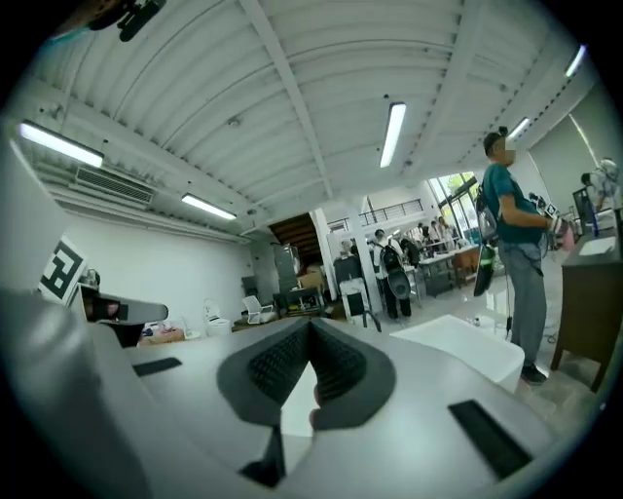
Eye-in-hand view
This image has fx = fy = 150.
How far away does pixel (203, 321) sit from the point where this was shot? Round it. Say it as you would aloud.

Two hundred fifty-six centimetres.

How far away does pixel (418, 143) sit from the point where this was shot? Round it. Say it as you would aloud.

Two hundred centimetres.

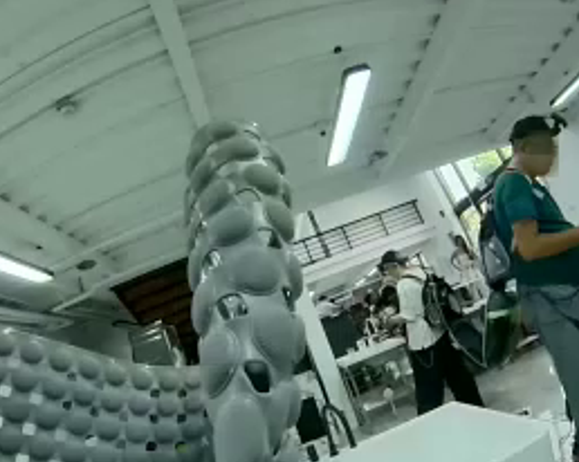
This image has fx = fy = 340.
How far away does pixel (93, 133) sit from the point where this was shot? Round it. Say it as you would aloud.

Two hundred six centimetres.

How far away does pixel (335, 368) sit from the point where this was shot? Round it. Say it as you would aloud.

Three hundred fifty-one centimetres.

